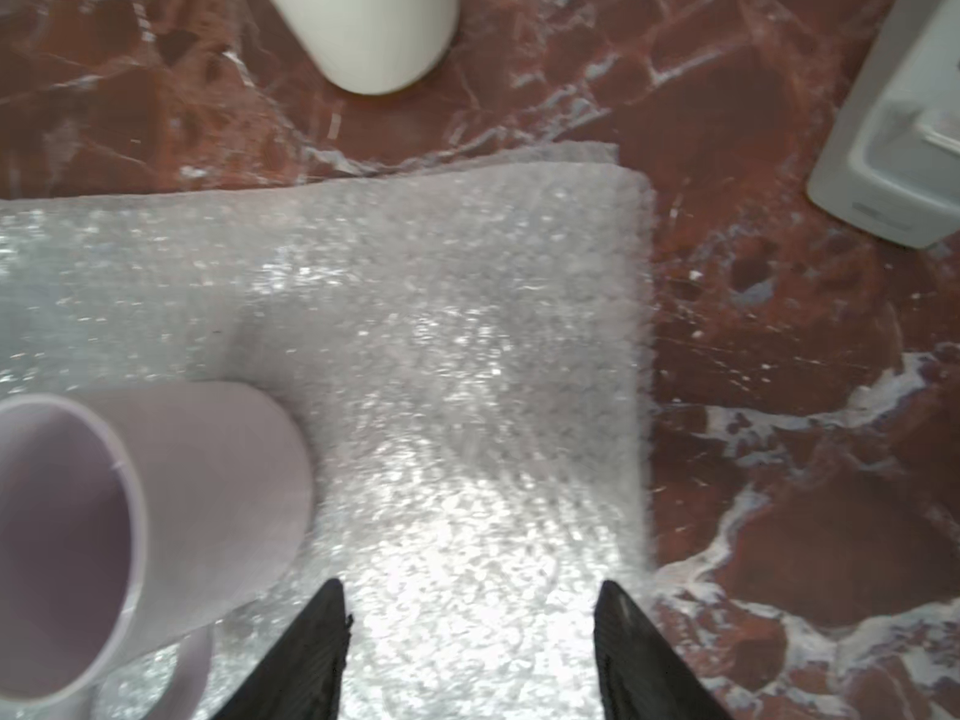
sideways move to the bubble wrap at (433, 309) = 0.018 m left
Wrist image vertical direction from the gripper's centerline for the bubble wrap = Up
